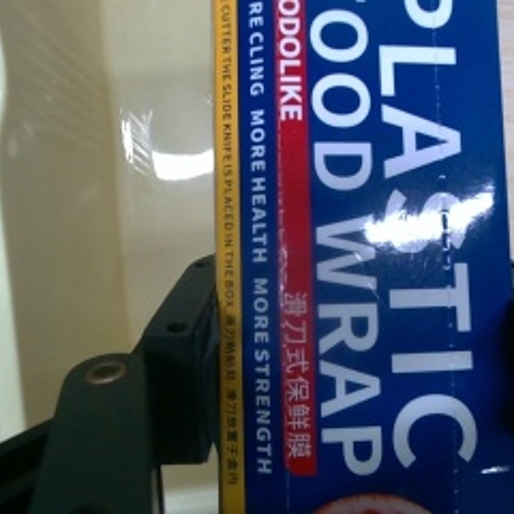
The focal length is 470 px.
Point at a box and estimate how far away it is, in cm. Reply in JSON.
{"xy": [360, 208], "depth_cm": 8.3}
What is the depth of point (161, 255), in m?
0.321
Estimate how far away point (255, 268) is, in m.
0.082
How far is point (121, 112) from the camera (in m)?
0.308
